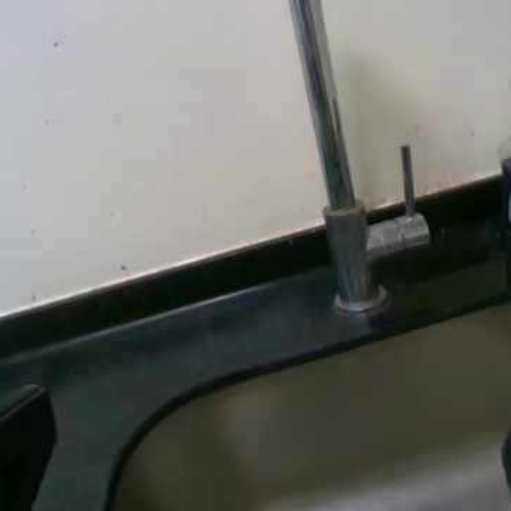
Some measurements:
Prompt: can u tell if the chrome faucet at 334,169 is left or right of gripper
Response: right

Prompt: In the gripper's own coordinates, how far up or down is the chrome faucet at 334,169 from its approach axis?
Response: 4.5 cm down

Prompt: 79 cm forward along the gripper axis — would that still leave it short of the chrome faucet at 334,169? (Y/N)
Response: N

